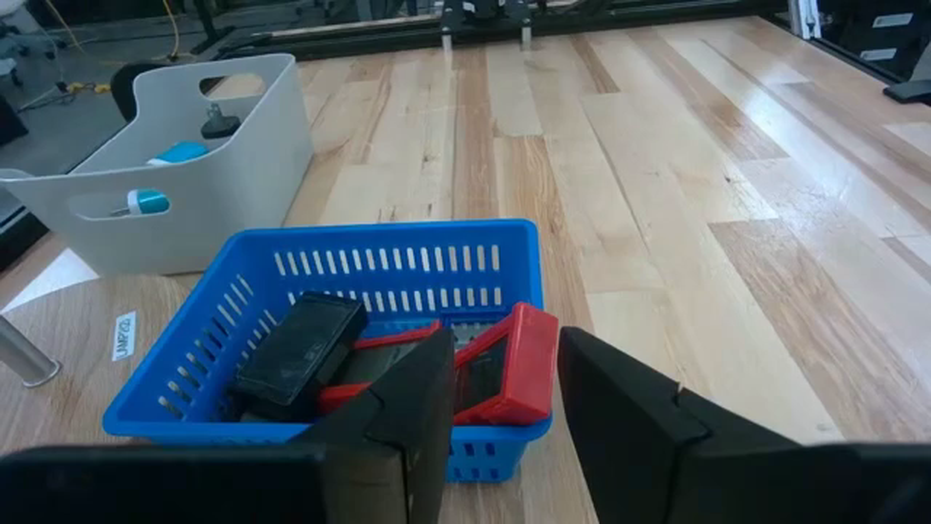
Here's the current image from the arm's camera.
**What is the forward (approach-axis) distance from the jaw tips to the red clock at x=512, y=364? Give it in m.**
Approx. 0.028 meters

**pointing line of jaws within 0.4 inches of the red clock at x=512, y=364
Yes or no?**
No

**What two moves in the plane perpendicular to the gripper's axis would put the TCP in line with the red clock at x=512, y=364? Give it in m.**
0.003 meters to the right, 0.022 meters down

